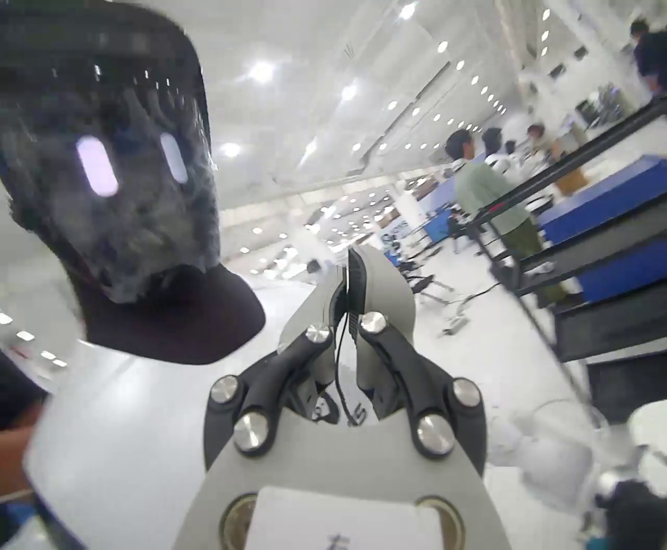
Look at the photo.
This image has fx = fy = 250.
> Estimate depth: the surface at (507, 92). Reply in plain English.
Seen from the camera, the surface at (507, 92) lies at a depth of 5603 millimeters.
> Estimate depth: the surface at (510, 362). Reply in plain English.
Seen from the camera, the surface at (510, 362) lies at a depth of 1859 millimeters.
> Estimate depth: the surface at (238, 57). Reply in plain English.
Seen from the camera, the surface at (238, 57) lies at a depth of 3070 millimeters.
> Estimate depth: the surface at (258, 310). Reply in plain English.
Seen from the camera, the surface at (258, 310) lies at a depth of 242 millimeters.
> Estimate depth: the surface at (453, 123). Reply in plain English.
Seen from the camera, the surface at (453, 123) lies at a depth of 5765 millimeters.
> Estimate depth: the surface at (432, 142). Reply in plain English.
Seen from the camera, the surface at (432, 142) lies at a depth of 5935 millimeters.
